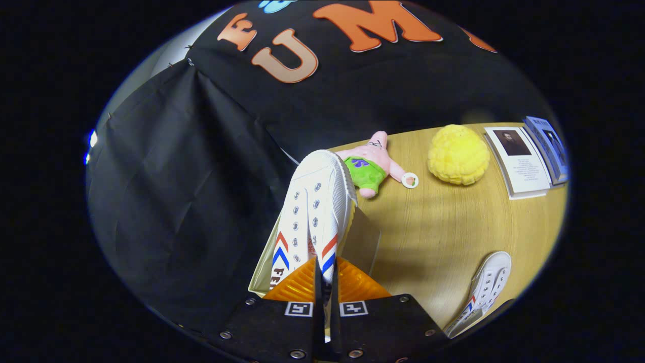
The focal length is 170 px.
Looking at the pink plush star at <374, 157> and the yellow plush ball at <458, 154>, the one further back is the pink plush star.
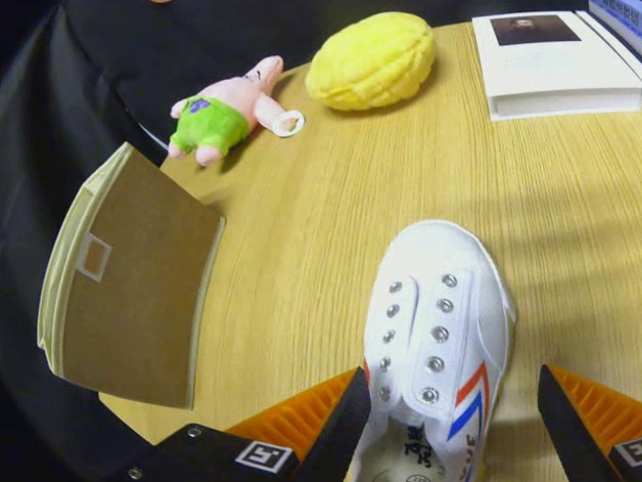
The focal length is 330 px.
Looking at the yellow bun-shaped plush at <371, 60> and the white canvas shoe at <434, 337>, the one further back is the yellow bun-shaped plush.
